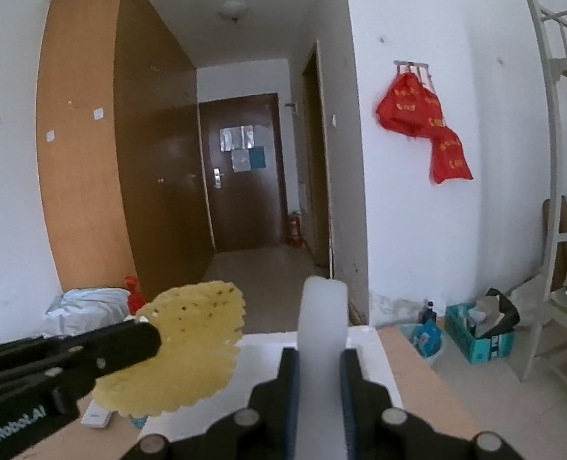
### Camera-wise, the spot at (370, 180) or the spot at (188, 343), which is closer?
spot at (188, 343)

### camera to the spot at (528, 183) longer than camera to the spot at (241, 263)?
no

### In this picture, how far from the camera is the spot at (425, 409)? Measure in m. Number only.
0.32

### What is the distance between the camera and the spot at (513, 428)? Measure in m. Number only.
0.82

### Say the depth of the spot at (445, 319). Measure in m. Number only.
1.67

